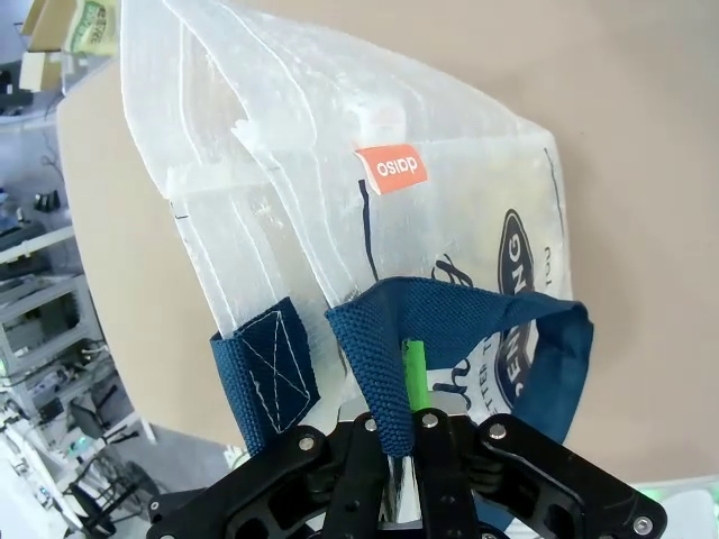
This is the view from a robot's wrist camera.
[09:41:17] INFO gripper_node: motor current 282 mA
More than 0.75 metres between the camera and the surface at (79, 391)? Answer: yes
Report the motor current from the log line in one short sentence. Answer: The motor current is 282 mA.
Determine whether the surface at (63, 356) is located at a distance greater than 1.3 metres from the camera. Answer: yes
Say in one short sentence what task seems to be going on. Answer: A gripper seems to be grasping a white bag by its blue handle.
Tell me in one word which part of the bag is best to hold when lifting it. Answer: Handle
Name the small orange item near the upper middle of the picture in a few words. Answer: A daiso label
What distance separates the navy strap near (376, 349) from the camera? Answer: The navy strap near (376, 349) is at a depth of 0.10 metres.
